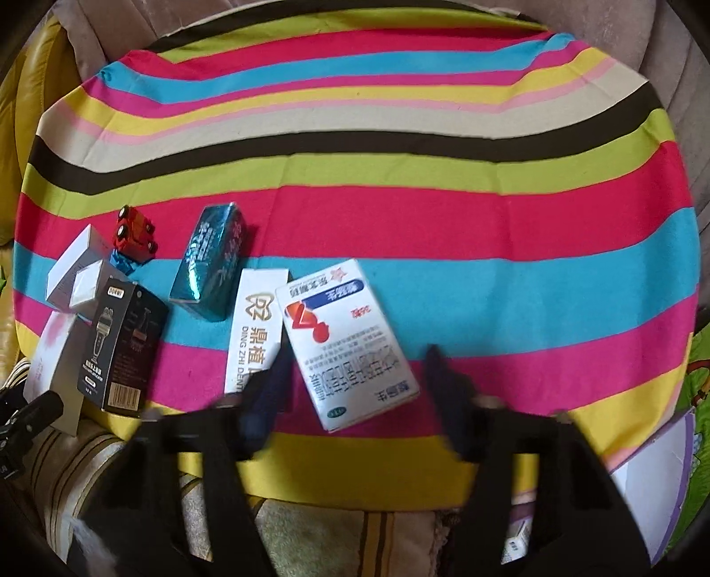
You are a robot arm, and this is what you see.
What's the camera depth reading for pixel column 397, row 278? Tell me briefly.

The camera sees pixel column 397, row 278 at a depth of 165mm.

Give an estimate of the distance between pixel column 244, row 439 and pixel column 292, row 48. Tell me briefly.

A straight line from pixel column 244, row 439 to pixel column 292, row 48 would be 530mm long.

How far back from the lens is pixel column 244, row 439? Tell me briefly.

Pixel column 244, row 439 has a depth from the camera of 68mm.

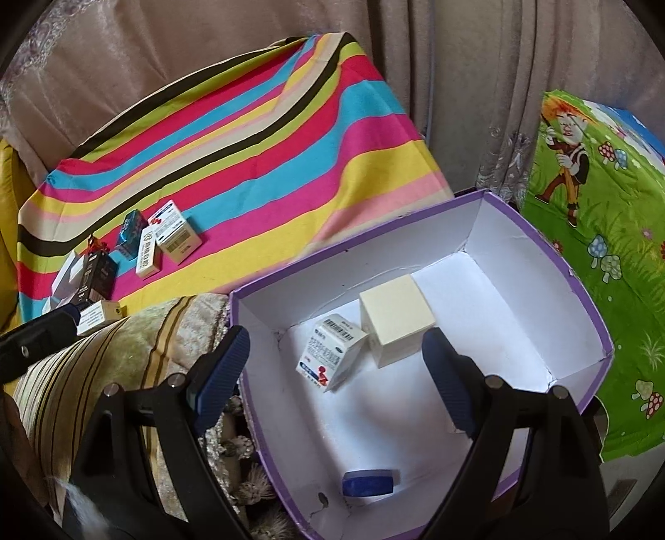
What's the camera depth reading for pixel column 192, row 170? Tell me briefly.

The camera sees pixel column 192, row 170 at a depth of 376mm.

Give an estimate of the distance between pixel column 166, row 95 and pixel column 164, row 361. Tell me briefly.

A straight line from pixel column 166, row 95 to pixel column 164, row 361 would be 686mm long.

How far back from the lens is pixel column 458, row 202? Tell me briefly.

Pixel column 458, row 202 has a depth from the camera of 248mm.

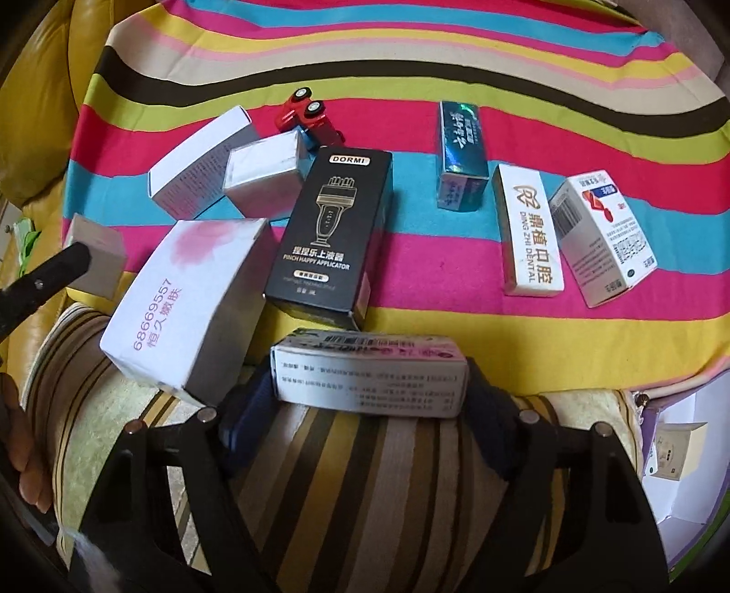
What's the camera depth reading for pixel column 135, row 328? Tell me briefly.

The camera sees pixel column 135, row 328 at a depth of 86mm.

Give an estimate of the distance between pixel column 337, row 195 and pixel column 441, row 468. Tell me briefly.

A straight line from pixel column 337, row 195 to pixel column 441, row 468 would be 117mm long.

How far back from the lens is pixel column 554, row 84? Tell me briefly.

Pixel column 554, row 84 has a depth from the camera of 207mm.

